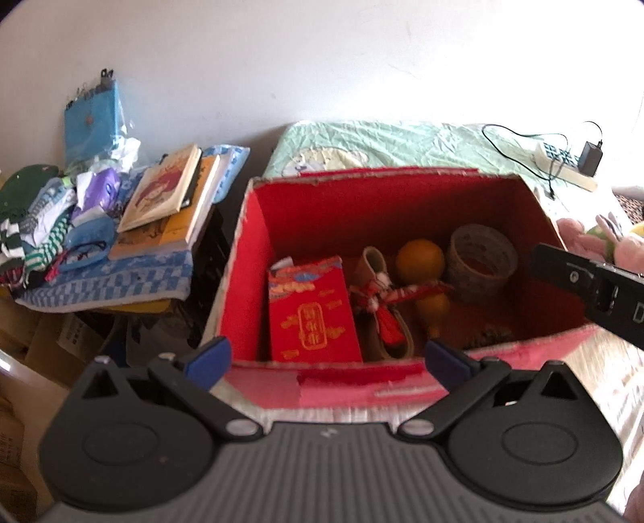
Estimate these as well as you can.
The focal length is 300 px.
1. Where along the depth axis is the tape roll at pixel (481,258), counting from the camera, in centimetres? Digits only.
30.6
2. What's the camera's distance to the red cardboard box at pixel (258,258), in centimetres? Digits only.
26.4
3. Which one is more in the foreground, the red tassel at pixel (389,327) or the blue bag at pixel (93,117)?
red tassel
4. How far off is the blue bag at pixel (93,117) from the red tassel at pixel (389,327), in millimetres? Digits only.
726
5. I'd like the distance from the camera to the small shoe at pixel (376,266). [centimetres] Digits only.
29.1
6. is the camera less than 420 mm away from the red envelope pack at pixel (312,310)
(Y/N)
Y
